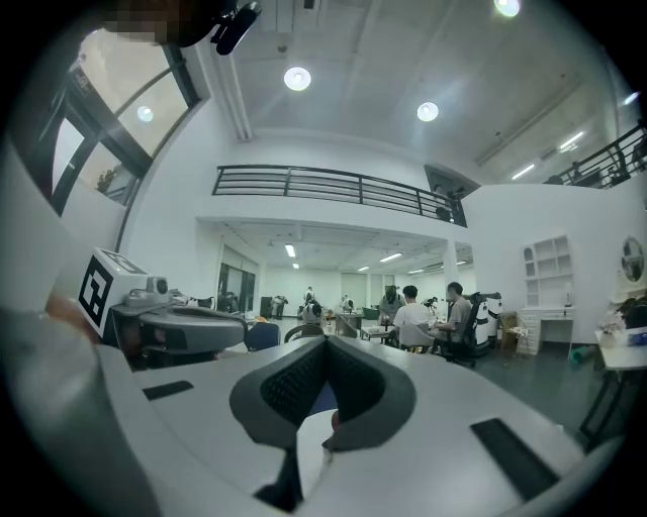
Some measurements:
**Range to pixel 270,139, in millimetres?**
3611 mm

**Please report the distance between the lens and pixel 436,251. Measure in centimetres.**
459.1 cm

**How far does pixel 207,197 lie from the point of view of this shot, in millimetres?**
2666 mm

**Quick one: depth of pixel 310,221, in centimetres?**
283.2 cm

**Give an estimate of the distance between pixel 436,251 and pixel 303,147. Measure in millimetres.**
5328 mm

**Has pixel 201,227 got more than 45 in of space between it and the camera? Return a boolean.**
true

